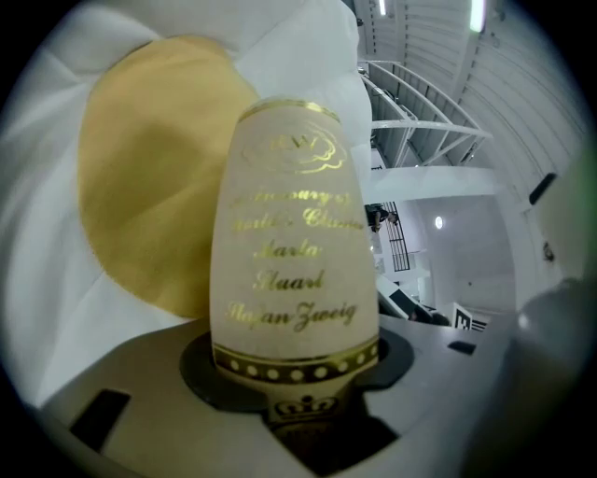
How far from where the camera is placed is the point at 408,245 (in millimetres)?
6232

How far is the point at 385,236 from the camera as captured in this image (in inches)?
257.15

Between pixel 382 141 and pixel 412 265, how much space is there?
748.4 centimetres

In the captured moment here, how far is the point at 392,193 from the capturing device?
1.14 metres

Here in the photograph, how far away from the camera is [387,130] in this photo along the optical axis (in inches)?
39.36

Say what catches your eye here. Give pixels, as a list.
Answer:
- book (294,232)

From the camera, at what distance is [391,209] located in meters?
6.57

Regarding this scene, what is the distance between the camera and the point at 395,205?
651.1 centimetres

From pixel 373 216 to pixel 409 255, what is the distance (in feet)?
17.16

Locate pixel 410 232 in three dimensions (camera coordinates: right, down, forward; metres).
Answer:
(5.915, -0.297, 6.230)

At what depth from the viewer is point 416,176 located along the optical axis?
3.347ft

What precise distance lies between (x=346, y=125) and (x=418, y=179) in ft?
4.03

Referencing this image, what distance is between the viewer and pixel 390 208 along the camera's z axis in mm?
6590

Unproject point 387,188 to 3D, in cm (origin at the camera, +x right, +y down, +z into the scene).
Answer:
(81.6, -46.0, 111.8)
